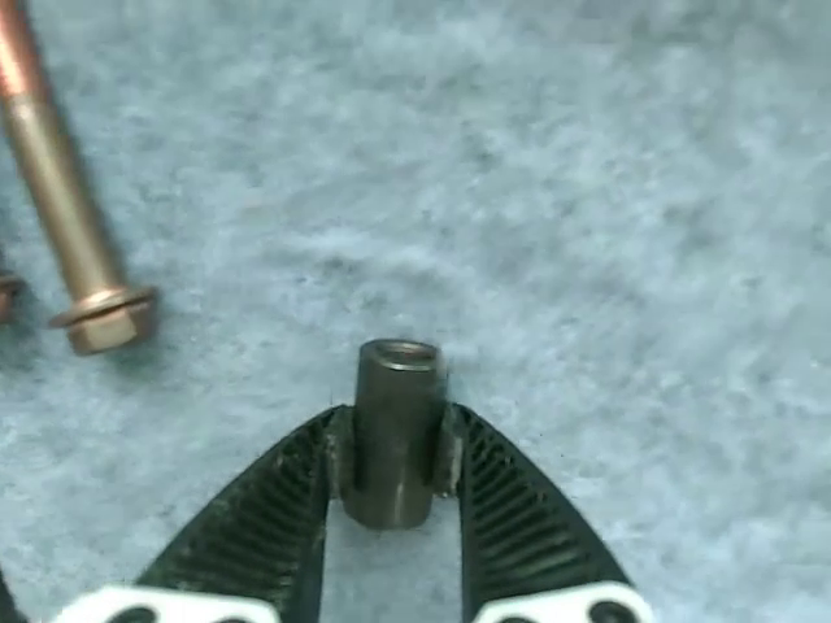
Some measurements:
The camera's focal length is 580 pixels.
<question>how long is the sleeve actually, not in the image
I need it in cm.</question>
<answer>3.7</answer>
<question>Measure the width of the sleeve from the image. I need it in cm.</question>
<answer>2.5</answer>
